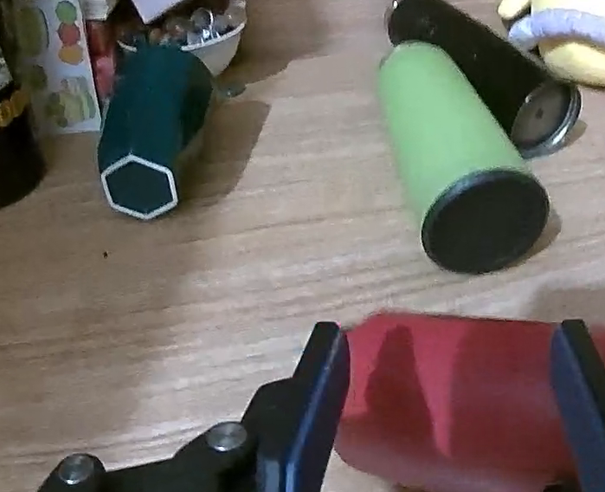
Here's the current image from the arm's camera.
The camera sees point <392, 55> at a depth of 14.0 inches.
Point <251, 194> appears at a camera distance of 12.9 inches.
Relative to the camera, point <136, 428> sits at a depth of 8.3 inches.
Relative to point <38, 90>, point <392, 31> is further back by 3.9 inches.
